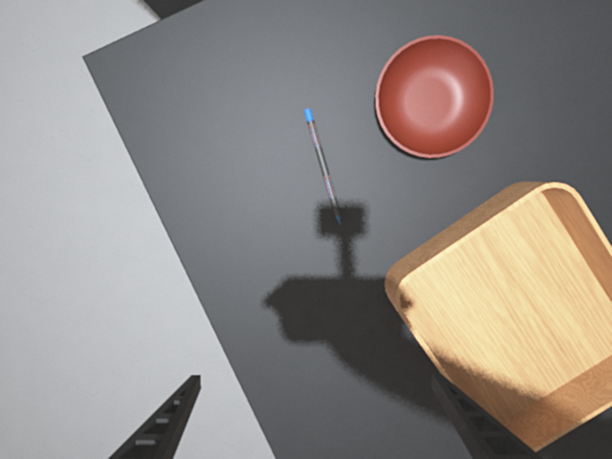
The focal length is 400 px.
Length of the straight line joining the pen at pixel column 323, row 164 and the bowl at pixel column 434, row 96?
14.4 centimeters
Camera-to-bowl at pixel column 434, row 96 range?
44.4 centimeters
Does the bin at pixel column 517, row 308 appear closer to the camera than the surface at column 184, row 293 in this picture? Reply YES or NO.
YES
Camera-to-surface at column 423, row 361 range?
49.2 centimeters
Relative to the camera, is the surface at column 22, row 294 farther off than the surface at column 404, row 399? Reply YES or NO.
YES
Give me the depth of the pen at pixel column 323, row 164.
45.1 centimeters
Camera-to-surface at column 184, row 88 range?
44.8 centimeters
